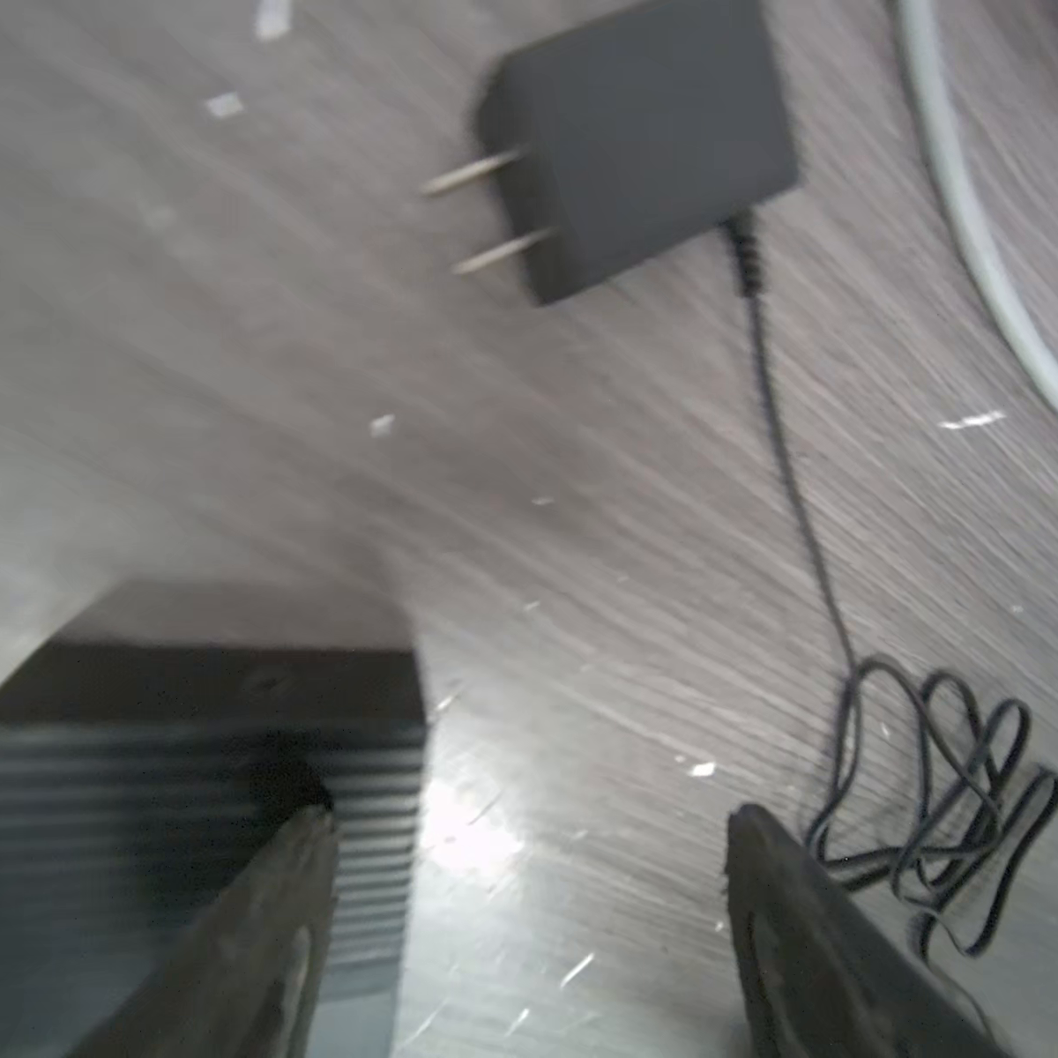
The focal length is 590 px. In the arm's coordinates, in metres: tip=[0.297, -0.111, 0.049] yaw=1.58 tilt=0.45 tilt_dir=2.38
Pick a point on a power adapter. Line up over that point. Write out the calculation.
Power adapter: pixel (629, 119)
Going straight down, the gripper lands at: (462, 725)
Offset right in the picture ≈ 0.023 m
Offset up in the picture ≈ 0.108 m
Picture right, in the arm's axes = (cos(yaw), sin(yaw)) = (cos(1.58), sin(1.58)) = (-0.009, 1.000)
Picture up, in the arm's axes = (-sin(yaw), cos(yaw)) = (-1.000, -0.009)
Move = offset right · picture right + offset up · picture up = 0.023 · (-0.009, 1.000) + 0.108 · (-1.000, -0.009) = (-0.108, 0.022) m
Target = tip + move = (0.297, -0.111) + (-0.108, 0.022) = (0.189, -0.089) m
Distance to move = √((-0.108)² + 0.022²) = 0.110 m
Lined up before the move (within 0.02 m)? 0.110 ≥ 0.02, so no
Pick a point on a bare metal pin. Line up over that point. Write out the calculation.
Bare metal pin: pixel (477, 262)
Going straight down, the gripper lands at: (462, 725)
Offset right in the picture ≈ 0.004 m
Offset up in the picture ≈ 0.090 m
Picture right, in the arm's axes = (cos(yaw), sin(yaw)) = (cos(1.58), sin(1.58)) = (-0.009, 1.000)
Picture up, in the arm's axes = (-sin(yaw), cos(yaw)) = (-1.000, -0.009)
Move = offset right · picture right + offset up · picture up = 0.004 · (-0.009, 1.000) + 0.090 · (-1.000, -0.009) = (-0.090, 0.003) m
Target = tip + move = (0.297, -0.111) + (-0.090, 0.003) = (0.207, -0.108) m
Distance to move = √((-0.090)² + 0.003²) = 0.090 m
Lined up before the move (within 0.02 m)? 0.090 ≥ 0.02, so no
